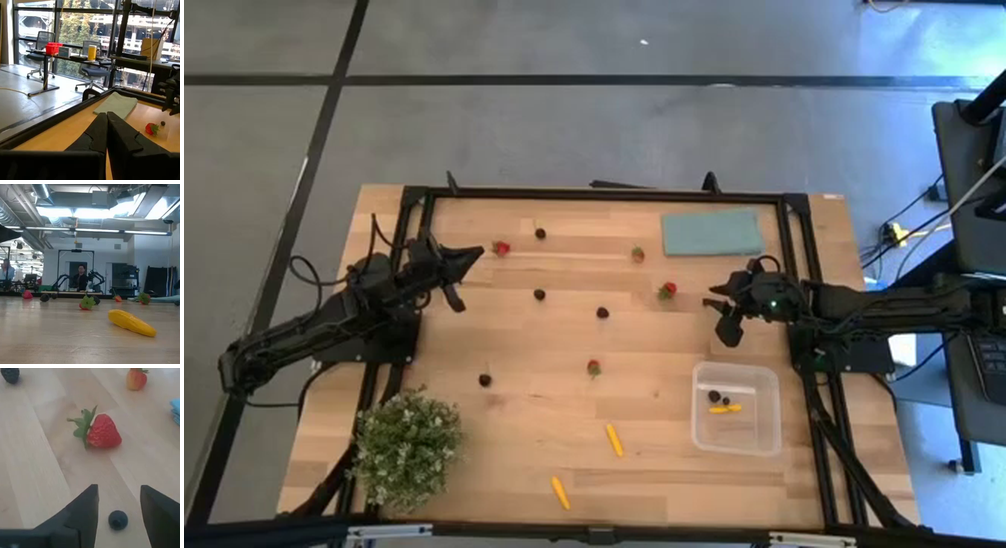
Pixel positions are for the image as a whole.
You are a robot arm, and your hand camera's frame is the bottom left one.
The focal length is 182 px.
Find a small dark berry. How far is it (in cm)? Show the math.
Position in the image: (117, 519)
Edges: (118, 510), (118, 530)
Size in pixels = 530 − 510 = 20 px
Physical size ≈ 1.5 cm
Depth = focal length × physical size / size in pixels = 182 × 1.5 / 20 = 13.7 cm
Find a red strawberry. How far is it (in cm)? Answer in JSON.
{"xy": [98, 431], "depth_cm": 16.1}
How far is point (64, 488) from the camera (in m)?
0.162
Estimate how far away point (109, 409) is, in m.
0.212
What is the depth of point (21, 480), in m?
0.164
